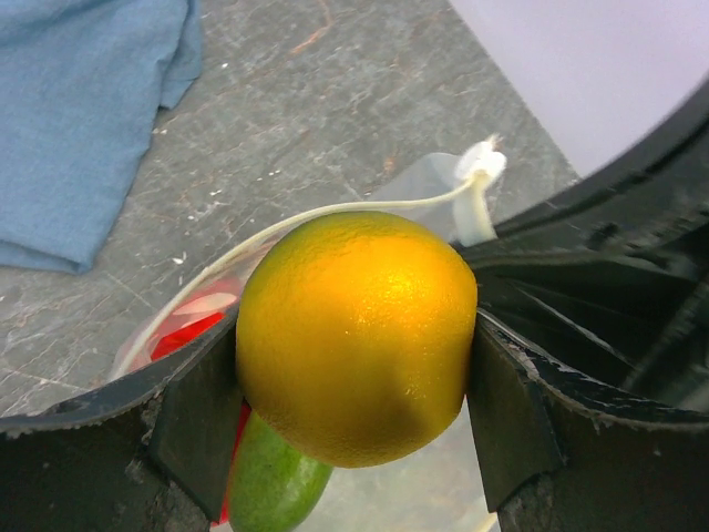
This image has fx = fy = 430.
For my lab report, what is the width of the yellow fruit?
[1] 0.062 metres
[2] 0.032 metres
[1] 0.062 metres

Please report the distance between the lens and the yellow fruit.
[1] 0.414 metres
[2] 0.832 metres
[3] 0.206 metres
[4] 0.102 metres
[4] 0.102 metres

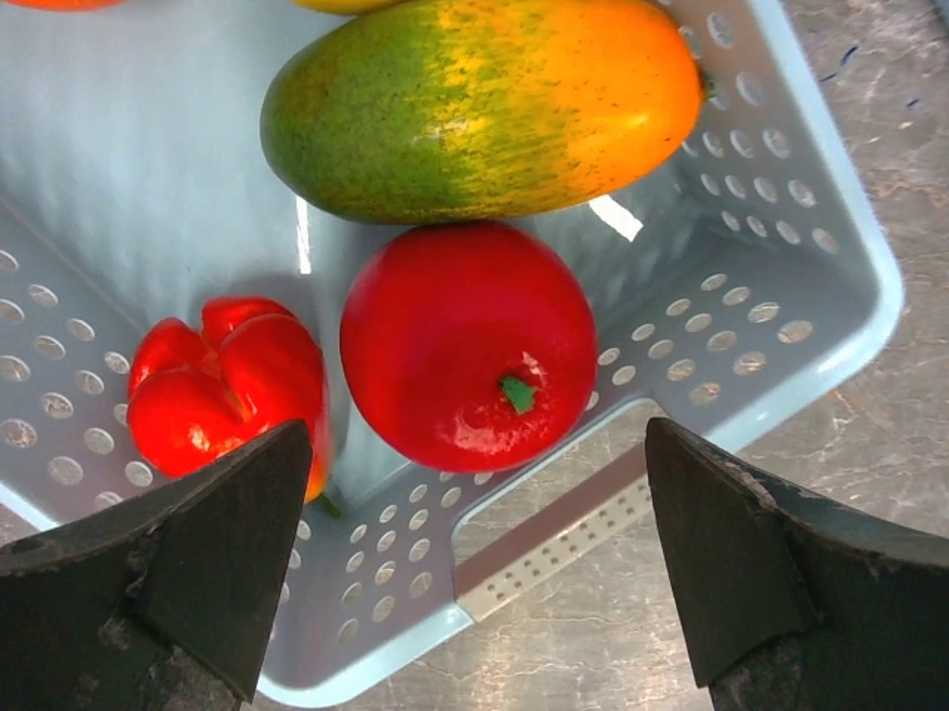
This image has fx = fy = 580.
For my lab report, what is the width of the red fruit at <469, 329>?
[1] 0.131 metres
[2] 0.073 metres
[2] 0.073 metres

Please report the distance between the lens and the red fruit at <469, 329>.
[1] 0.081 metres
[2] 0.147 metres
[2] 0.147 metres

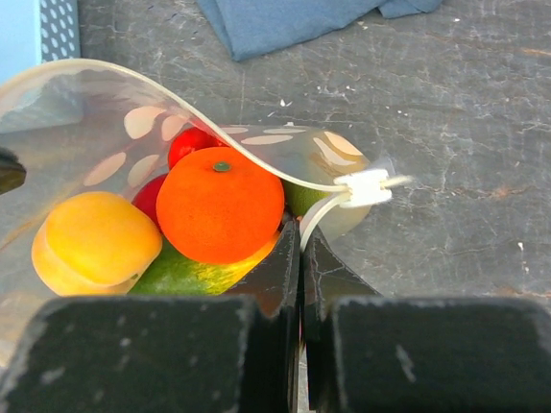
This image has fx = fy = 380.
Please report the distance between the lens and the yellow fruit at <99, 234>.
[1] 0.719 metres
[2] 0.201 metres
[3] 1.360 metres
[4] 0.381 metres
[2] 0.201 metres

